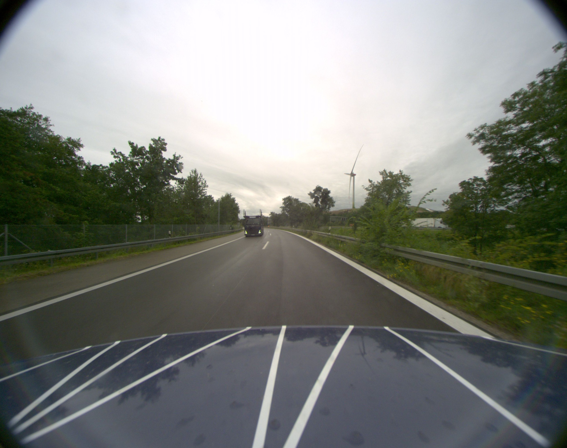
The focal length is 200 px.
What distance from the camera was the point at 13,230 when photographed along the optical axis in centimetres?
1223

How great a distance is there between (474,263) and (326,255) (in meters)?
37.8

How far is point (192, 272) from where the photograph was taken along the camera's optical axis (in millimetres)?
7481

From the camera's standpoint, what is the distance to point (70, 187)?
18585mm

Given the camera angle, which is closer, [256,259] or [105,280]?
[105,280]

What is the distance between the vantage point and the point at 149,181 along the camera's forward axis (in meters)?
19.4

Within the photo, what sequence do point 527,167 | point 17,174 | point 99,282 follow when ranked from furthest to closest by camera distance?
point 527,167, point 17,174, point 99,282

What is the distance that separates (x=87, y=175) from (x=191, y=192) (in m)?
12.6

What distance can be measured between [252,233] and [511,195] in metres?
25.6

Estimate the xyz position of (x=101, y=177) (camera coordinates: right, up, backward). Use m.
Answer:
(-26.62, 7.08, -29.01)

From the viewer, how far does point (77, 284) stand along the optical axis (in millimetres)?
6407

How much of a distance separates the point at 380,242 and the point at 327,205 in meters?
43.5

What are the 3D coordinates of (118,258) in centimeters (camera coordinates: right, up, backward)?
(-912, -179, -1096)

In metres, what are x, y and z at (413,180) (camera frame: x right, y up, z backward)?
(17.45, 6.23, -26.91)

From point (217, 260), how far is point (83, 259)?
23.0 feet

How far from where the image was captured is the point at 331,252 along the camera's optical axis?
10.9 meters

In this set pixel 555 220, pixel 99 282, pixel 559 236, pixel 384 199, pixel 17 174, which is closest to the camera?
pixel 99 282

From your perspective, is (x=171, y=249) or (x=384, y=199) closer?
(x=171, y=249)

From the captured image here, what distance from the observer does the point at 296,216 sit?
6328 cm

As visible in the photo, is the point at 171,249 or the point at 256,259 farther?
the point at 171,249

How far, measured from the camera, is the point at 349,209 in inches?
2539

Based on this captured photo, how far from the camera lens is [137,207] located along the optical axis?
23.0 m

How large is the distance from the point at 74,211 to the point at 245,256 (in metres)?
16.9
